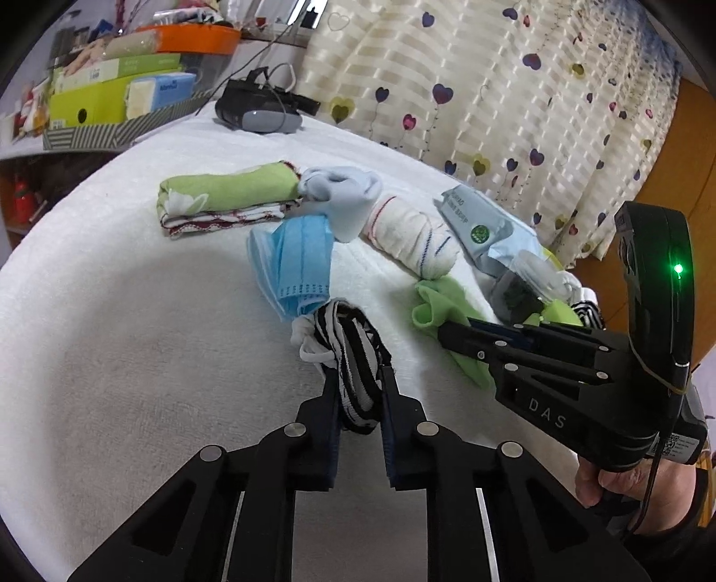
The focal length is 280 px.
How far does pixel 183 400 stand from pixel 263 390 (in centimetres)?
3.8

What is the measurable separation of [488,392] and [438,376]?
4.5 centimetres

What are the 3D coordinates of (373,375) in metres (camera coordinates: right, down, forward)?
(0.006, 0.028, 0.107)

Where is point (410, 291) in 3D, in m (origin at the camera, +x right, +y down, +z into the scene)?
(0.041, -0.010, 0.213)

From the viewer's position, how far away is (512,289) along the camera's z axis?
22.9 centimetres

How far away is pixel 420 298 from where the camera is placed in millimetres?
211

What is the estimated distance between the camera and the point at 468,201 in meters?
0.320

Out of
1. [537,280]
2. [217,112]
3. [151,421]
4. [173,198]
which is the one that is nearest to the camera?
[151,421]

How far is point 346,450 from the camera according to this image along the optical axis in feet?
0.370

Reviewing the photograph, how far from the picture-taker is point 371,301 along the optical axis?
187 millimetres

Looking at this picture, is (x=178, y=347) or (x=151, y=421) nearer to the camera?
(x=151, y=421)

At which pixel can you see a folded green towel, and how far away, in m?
(224, 197), 0.157 m

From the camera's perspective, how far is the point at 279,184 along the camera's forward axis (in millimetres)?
185

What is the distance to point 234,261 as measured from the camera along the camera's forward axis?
0.162 m

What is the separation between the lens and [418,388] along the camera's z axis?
152 mm

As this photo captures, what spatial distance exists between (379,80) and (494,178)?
480 mm

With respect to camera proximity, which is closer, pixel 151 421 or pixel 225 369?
pixel 151 421

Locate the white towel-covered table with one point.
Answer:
[134,336]

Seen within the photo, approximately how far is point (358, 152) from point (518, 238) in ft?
1.014
